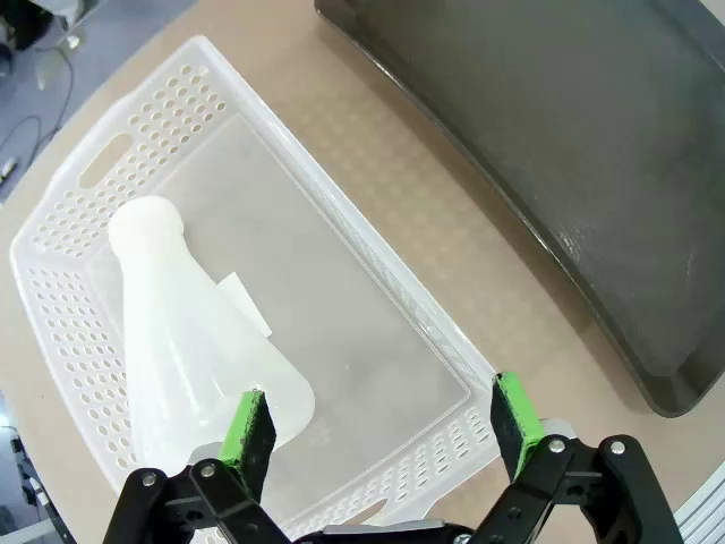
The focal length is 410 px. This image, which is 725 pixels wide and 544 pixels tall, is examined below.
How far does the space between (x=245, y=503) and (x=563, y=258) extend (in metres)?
0.22

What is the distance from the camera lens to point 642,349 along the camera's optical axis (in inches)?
8.50

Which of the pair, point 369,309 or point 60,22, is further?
point 60,22

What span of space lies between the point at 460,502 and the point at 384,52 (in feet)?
1.01

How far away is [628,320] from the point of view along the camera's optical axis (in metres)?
0.22

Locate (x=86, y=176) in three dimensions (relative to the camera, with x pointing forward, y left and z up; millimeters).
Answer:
(305, 248, 91)

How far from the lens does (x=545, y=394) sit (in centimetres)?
22.7

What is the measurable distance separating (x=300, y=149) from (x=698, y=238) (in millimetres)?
265

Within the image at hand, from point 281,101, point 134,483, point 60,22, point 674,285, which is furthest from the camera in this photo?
point 60,22

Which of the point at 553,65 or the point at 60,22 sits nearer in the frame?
the point at 553,65

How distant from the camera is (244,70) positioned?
0.936ft

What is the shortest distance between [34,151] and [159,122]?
6.203ft

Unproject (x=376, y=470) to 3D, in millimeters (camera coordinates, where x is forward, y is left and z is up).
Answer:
(236, -9, -120)

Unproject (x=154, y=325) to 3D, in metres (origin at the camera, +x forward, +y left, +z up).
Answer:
(0.196, 0.109, -0.025)

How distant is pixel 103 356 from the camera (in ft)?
0.83

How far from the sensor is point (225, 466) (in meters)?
0.10

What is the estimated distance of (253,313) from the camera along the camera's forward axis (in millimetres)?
260

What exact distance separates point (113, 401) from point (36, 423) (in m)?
0.17

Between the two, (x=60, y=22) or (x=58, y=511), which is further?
(x=60, y=22)

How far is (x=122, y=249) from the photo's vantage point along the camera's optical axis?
8.77 inches

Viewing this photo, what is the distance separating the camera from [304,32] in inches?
11.05

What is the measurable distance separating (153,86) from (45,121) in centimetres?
191.0

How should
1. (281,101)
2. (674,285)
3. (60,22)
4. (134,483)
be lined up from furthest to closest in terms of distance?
(60,22) → (281,101) → (674,285) → (134,483)
